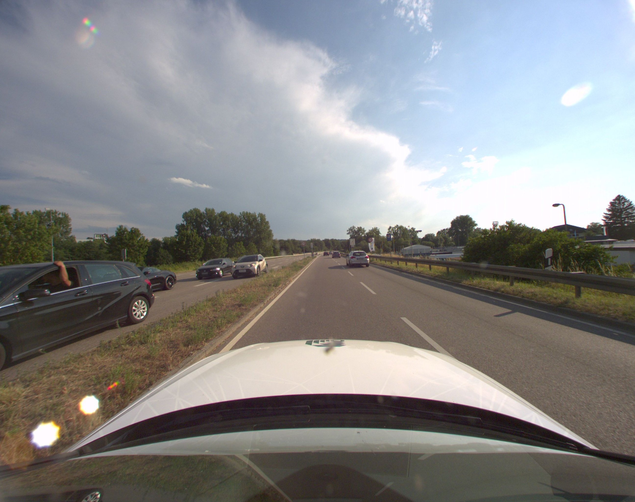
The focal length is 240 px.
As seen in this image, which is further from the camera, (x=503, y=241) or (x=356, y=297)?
(x=503, y=241)

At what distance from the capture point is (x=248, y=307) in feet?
19.9

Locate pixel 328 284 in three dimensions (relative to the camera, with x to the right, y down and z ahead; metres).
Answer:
(0.31, 1.59, 10.92)

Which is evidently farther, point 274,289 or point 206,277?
point 206,277

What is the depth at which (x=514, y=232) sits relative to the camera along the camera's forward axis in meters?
11.6

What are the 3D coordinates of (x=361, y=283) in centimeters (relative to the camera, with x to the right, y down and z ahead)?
(182, 154, 1092)

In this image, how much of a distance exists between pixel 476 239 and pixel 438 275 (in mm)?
4172

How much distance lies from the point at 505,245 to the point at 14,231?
43.6m

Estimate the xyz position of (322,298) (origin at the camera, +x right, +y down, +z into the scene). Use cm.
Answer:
(1, 157, 773)

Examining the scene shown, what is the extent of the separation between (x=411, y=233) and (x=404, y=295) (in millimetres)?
27558

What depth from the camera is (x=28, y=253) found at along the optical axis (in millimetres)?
25216

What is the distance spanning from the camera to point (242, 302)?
21.0 ft

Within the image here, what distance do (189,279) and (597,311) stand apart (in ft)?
69.3

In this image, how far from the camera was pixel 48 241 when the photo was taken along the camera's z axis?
28.1 meters

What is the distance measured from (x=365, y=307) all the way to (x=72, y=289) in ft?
20.3

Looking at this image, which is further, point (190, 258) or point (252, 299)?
point (190, 258)

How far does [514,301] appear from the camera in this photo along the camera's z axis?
650 cm

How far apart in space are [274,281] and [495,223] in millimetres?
11851

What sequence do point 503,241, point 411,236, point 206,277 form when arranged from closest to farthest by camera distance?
point 503,241
point 206,277
point 411,236

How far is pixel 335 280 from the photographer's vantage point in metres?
12.3

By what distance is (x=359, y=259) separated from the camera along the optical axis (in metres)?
20.5

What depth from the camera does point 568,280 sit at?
5754mm

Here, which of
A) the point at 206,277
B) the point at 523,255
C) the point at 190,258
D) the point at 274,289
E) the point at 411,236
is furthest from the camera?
the point at 190,258
